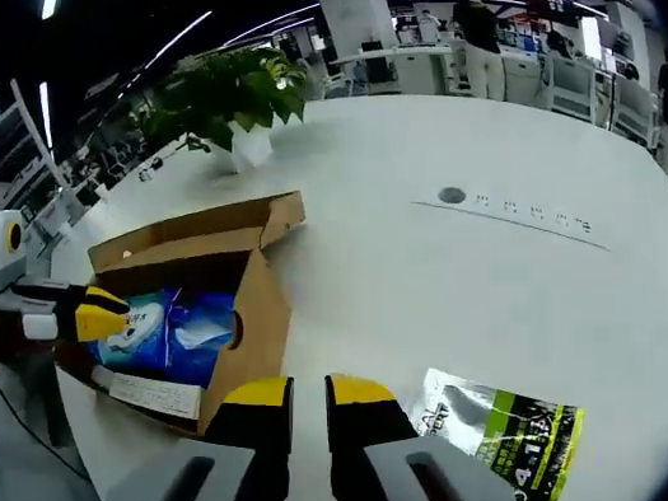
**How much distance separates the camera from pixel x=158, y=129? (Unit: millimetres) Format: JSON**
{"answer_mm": 447}

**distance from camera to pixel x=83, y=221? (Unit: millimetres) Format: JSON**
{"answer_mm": 895}

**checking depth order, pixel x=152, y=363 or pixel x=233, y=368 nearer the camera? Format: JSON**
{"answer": "pixel x=233, y=368"}

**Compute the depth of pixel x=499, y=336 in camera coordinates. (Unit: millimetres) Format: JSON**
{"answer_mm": 199}

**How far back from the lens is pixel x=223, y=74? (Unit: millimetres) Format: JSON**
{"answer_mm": 394}

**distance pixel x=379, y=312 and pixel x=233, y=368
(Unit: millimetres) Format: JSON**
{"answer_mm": 146}

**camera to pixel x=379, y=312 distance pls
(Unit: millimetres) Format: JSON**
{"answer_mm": 250}

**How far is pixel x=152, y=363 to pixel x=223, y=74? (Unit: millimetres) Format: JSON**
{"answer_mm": 487}

